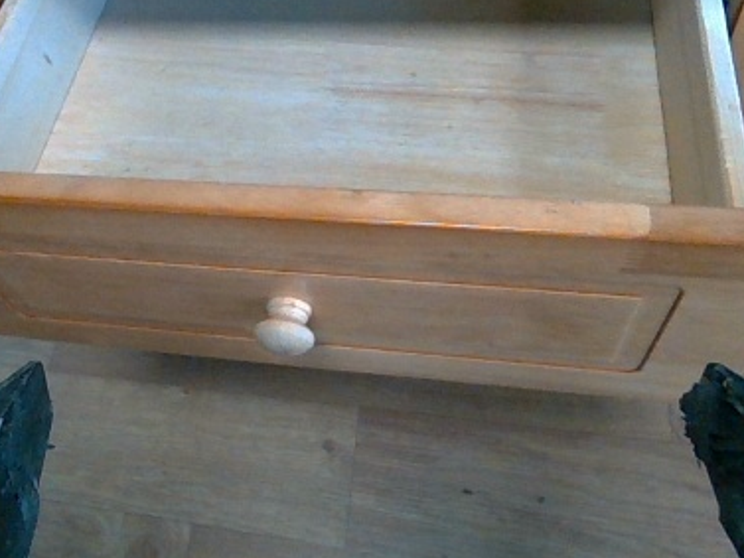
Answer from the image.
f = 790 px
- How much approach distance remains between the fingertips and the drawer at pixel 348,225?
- 6 inches
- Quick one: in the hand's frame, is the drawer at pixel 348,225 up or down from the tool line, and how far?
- down by 3 inches
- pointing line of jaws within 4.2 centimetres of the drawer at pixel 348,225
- no
